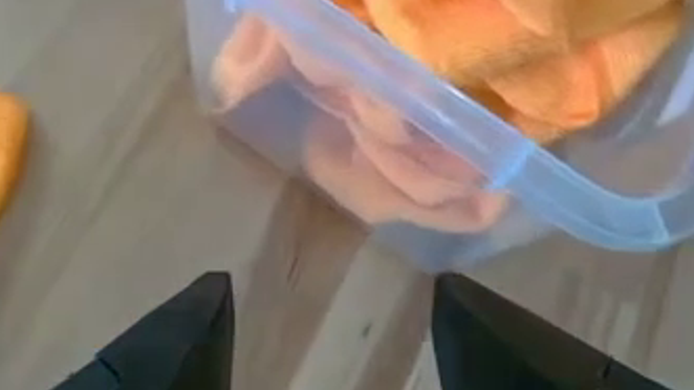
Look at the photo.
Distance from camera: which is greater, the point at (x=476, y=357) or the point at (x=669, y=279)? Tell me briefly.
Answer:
It would be the point at (x=669, y=279).
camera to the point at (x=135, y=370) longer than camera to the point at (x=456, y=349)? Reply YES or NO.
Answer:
NO
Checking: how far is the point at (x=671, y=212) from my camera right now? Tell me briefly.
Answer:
Somewhere near 17.8 cm.
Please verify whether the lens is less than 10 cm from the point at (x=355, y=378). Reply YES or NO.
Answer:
NO
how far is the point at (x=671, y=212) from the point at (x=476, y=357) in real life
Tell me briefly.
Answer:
11.1 cm
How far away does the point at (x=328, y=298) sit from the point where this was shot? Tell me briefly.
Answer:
Around 30.1 cm.
